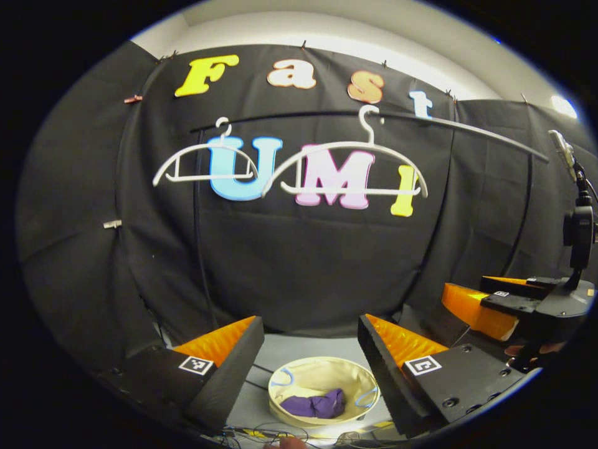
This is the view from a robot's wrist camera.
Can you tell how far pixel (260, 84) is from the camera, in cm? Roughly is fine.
69 centimeters
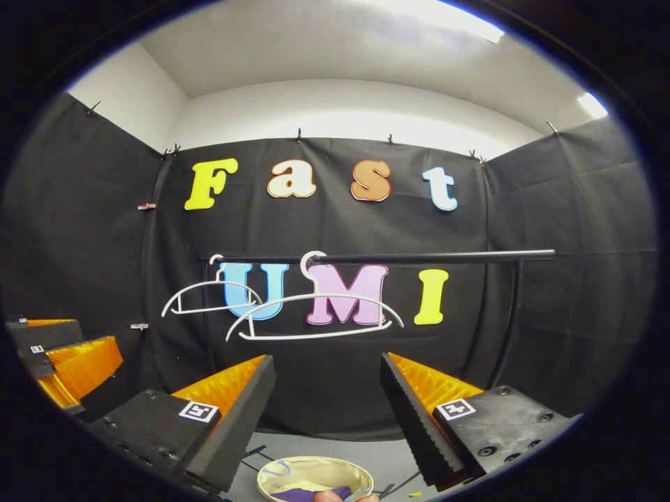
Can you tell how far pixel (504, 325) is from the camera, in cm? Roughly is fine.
82 centimeters
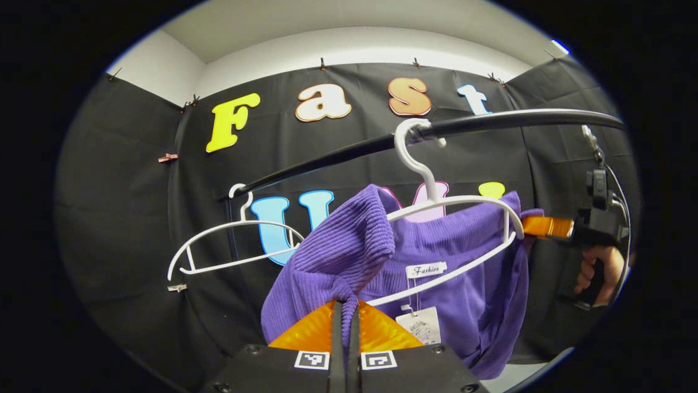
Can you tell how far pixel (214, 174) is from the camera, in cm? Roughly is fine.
71 centimeters
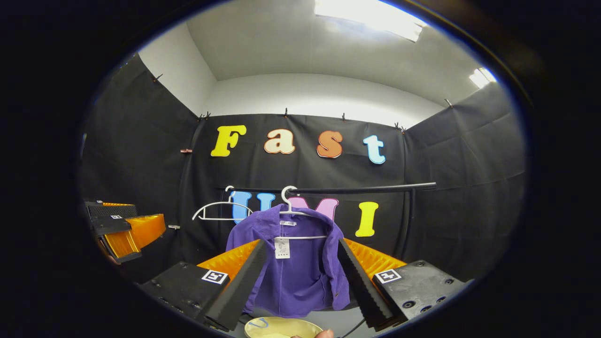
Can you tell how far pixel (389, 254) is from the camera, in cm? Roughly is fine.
85 centimeters
